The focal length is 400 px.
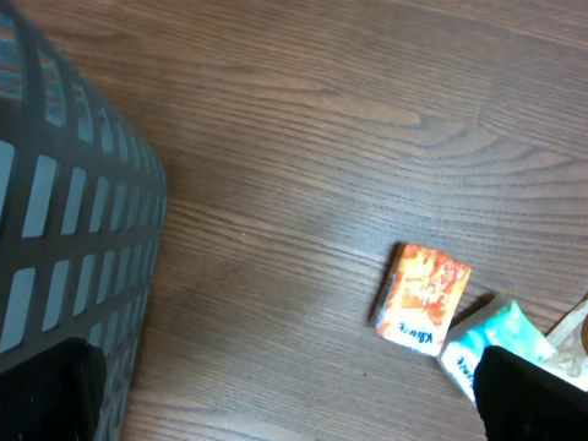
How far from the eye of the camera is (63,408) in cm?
8.3

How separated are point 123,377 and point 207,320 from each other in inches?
3.05

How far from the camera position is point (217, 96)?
0.336 metres

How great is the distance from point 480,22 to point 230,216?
0.266m

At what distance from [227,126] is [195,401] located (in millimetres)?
233

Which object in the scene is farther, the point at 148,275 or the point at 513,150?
the point at 513,150

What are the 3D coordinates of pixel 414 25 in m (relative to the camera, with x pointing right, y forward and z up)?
(0.102, 0.337, 0.165)

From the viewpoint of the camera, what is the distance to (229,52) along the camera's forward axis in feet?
1.104

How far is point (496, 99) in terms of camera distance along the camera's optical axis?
0.335 metres

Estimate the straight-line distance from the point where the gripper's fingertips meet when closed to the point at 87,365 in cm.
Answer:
4.6

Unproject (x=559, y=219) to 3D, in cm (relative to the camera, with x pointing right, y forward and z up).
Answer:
(22.0, 33.3, 0.0)

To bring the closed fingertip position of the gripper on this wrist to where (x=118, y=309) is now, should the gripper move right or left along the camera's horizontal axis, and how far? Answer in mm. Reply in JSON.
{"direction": "left", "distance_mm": 102}

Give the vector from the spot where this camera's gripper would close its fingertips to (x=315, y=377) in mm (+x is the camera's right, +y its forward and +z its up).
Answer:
(21, 237, -97)

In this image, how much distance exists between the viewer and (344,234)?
0.333 metres

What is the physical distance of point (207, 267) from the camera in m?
0.334

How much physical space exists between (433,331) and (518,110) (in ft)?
0.645

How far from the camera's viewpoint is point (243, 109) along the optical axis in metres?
0.336

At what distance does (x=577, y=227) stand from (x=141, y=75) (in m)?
0.388

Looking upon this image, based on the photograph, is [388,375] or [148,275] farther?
[388,375]

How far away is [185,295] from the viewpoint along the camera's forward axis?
1.094 feet

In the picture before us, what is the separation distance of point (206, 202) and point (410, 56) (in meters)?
0.211

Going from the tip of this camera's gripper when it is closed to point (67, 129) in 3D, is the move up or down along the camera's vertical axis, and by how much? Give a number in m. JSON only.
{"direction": "up", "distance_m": 0.066}

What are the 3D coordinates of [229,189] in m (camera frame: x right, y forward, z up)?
(-0.054, 0.335, 0.026)

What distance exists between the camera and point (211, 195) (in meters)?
0.335
